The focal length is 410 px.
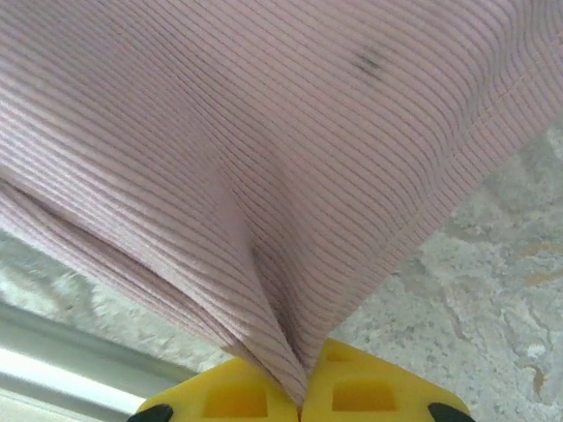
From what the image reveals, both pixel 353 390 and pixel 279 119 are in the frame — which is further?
pixel 279 119

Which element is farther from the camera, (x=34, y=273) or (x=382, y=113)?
(x=34, y=273)

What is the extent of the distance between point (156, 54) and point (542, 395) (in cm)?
15.0

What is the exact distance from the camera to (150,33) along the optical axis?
0.089 metres

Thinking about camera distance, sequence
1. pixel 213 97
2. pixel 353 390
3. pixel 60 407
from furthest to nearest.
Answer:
1. pixel 60 407
2. pixel 213 97
3. pixel 353 390

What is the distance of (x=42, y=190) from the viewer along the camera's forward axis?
0.254 ft

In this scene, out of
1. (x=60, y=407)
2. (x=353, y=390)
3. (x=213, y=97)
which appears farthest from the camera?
(x=60, y=407)

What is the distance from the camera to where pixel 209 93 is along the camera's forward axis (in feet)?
0.300

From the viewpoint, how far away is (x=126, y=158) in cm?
7.6

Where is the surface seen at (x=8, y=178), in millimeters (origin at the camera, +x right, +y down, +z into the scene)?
(-52, -6, 78)

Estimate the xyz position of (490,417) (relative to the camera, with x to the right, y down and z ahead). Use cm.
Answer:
(6.9, 6.8, 13.1)

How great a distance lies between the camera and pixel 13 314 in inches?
4.62

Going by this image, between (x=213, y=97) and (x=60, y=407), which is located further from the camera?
(x=60, y=407)

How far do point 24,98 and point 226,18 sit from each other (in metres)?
0.043

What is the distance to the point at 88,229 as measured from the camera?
0.258 ft

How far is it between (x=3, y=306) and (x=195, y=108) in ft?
0.268

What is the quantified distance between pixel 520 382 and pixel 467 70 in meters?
0.099

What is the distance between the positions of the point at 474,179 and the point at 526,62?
0.028 metres

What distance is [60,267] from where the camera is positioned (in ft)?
0.363

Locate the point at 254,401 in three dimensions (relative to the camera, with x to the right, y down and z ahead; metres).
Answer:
(-0.005, 0.034, 0.073)

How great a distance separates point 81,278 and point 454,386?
116 millimetres

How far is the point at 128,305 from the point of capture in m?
0.115

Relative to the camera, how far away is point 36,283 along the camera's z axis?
113mm
